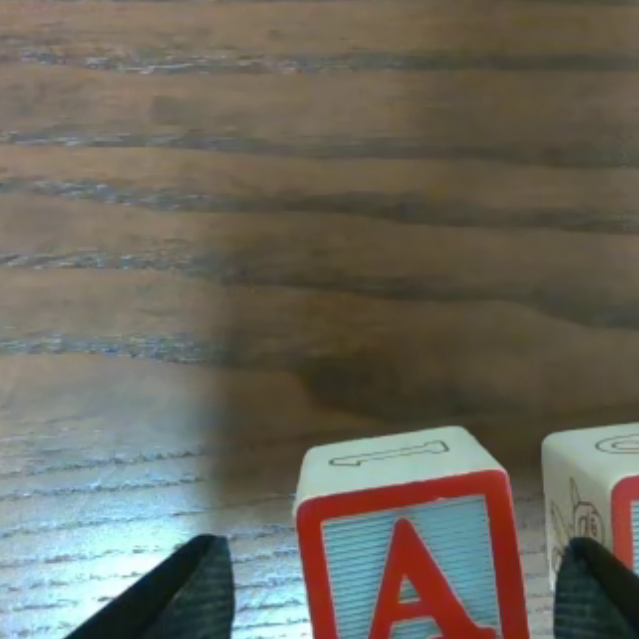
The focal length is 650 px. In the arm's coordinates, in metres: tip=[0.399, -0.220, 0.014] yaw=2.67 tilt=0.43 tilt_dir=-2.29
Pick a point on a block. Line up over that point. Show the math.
Block: at (405, 496)
Spot straight below the gripper: (382, 569)
Offset right in the image ~ 0.002 m
Offset up in the image ~ 0.013 m
Image right, in the arm's axes = (cos(yaw), sin(yaw)) = (cos(2.67), sin(2.67)) = (-0.891, 0.454)
Image up, in the arm's axes = (-sin(yaw), cos(yaw)) = (-0.454, -0.891)
Move = offset right * image right + offset up * image up = 0.002 * (-0.891, 0.454) + 0.013 * (-0.454, -0.891) = (-0.008, -0.011) m
New position = tip + move = (0.399, -0.220) + (-0.008, -0.011) = (0.391, -0.231) m
Distance to move = sqrt((-0.008)**2 + (-0.011)**2) = 0.014 m
Lined up to begin with (within 0.02 m)? 0.014 < 0.02, so yes
